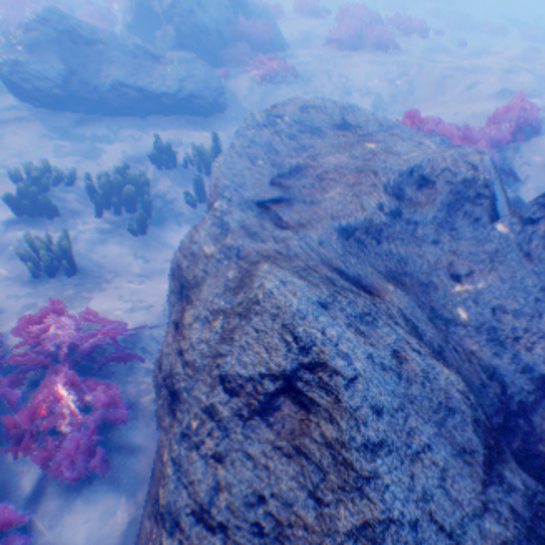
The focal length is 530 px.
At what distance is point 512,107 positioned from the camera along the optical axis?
11.2m

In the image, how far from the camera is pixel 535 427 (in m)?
4.92

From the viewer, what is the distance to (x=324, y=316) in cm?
441

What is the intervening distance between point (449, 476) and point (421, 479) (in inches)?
8.9

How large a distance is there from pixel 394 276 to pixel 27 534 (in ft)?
16.3

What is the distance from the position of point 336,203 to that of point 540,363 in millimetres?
3106

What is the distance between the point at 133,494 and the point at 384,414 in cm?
377

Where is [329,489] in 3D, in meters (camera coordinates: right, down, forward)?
(0.46, 1.72, 4.00)

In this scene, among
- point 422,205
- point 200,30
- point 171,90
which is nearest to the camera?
point 422,205

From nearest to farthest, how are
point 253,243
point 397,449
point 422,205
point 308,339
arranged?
point 397,449 → point 308,339 → point 253,243 → point 422,205

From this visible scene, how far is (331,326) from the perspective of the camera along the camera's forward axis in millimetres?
4325

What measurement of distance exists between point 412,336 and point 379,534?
1.73m

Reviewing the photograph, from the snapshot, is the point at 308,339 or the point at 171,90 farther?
the point at 171,90

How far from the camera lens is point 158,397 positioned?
5.78 metres

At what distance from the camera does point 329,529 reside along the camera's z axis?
3909 millimetres

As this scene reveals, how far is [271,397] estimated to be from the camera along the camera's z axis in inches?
175

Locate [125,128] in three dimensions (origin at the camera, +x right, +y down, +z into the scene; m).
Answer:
(-3.27, -3.24, 14.06)

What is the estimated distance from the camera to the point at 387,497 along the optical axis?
3.74 meters

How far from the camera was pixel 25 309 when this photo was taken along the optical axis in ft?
29.7

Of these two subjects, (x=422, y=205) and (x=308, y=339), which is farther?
(x=422, y=205)

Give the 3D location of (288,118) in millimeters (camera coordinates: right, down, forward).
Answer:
(351, -2405, 9121)

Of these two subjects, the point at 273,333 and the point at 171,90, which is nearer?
the point at 273,333

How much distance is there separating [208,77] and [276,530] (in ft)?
42.0
